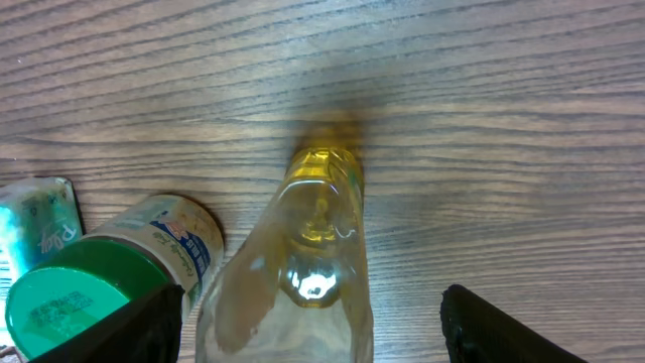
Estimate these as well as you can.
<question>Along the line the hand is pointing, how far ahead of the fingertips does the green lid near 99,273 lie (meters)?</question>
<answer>0.030</answer>
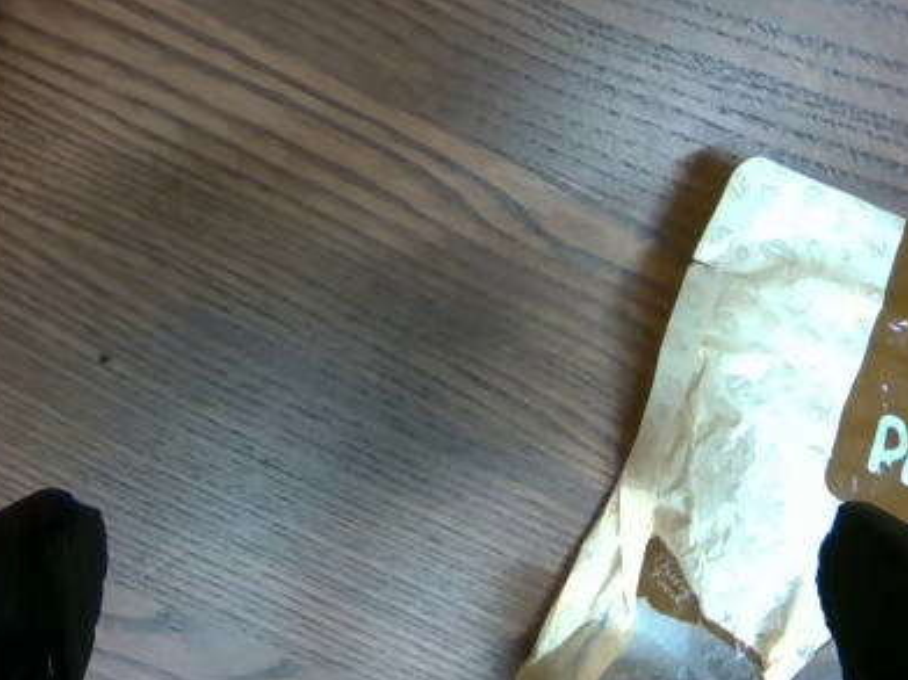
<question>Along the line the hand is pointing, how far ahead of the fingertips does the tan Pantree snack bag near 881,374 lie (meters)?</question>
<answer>0.074</answer>
